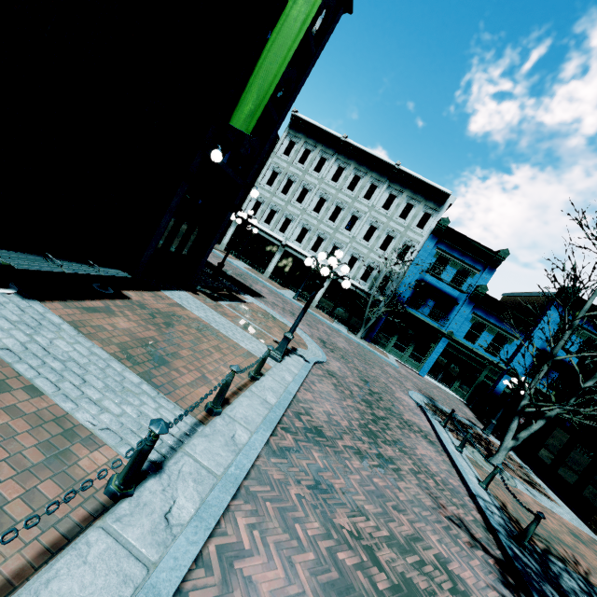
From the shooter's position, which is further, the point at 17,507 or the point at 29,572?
the point at 17,507

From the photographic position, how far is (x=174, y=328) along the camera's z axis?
706 centimetres

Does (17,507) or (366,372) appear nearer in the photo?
(17,507)

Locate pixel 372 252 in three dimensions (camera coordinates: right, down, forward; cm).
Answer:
(625, -389, 2516)

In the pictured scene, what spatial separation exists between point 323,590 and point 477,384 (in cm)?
2448

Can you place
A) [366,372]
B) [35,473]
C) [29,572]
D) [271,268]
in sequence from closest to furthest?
[29,572] → [35,473] → [366,372] → [271,268]

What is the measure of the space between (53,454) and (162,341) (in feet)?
10.8

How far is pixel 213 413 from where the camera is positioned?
483 cm

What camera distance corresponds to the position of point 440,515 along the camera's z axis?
621 cm

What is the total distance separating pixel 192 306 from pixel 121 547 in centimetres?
701

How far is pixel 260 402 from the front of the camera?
6.07m

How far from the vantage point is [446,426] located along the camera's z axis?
12852 millimetres

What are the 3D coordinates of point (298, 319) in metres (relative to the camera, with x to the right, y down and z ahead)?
(-0.01, 0.61, 8.66)

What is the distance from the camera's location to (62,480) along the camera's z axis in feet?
9.19

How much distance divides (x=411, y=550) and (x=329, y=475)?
162 centimetres

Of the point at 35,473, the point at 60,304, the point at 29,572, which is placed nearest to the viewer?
the point at 29,572

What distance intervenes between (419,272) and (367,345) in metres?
6.79

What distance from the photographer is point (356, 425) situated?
8.05 meters

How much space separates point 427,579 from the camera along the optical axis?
4367mm

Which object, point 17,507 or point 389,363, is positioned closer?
point 17,507

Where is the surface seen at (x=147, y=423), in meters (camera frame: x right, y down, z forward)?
(-2.00, 1.65, 3.96)

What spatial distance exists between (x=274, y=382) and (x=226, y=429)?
2.65m

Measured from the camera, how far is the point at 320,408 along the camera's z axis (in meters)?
7.80
